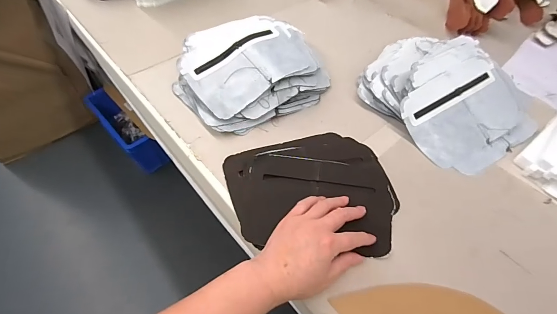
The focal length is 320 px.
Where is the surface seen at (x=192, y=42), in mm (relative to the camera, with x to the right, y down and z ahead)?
(-145, -194, 539)

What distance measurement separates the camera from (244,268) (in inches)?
13.47

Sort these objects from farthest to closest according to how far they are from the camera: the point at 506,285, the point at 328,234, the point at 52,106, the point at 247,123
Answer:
the point at 52,106, the point at 247,123, the point at 506,285, the point at 328,234

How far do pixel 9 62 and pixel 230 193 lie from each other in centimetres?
122.6

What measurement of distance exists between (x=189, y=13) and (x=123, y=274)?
1.197 m

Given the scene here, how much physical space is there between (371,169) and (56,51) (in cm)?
131.5

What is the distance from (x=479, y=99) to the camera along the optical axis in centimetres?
51.5

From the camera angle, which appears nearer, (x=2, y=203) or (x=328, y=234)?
(x=328, y=234)

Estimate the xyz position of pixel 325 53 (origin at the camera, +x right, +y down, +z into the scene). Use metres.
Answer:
(0.096, -0.210, 0.643)

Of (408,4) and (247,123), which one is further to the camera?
(408,4)

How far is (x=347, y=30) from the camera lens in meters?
0.694

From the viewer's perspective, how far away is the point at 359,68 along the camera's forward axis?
0.600 meters

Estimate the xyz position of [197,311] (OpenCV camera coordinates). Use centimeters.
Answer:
(-7.9, 14.9, 30.6)

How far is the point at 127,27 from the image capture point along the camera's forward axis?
681 millimetres

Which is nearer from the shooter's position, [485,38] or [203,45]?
[203,45]

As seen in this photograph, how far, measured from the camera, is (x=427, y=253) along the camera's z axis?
407 mm

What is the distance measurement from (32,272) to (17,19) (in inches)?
36.74

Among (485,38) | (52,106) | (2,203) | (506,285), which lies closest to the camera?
(506,285)

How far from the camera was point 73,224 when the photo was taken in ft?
4.405

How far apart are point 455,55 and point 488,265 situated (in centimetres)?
33.4

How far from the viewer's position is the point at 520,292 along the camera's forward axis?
39.1 centimetres

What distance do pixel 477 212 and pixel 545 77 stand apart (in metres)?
0.380

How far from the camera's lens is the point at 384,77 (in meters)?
0.546
